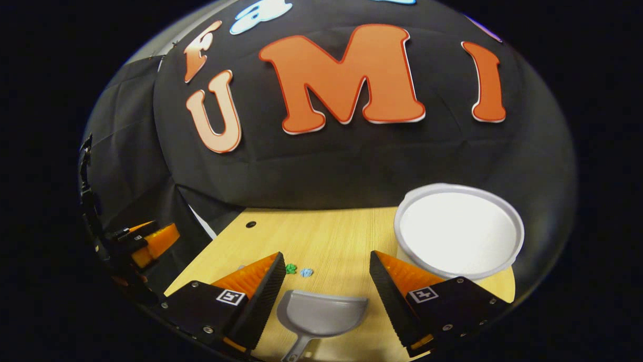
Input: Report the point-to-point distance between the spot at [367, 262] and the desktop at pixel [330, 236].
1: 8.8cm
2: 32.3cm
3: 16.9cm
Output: 3
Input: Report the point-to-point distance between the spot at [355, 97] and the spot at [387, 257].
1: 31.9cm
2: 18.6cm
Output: 1
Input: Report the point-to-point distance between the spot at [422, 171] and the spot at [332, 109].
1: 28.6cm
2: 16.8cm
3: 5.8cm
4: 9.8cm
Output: 1
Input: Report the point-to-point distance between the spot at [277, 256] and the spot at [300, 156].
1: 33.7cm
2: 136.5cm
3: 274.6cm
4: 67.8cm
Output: 1
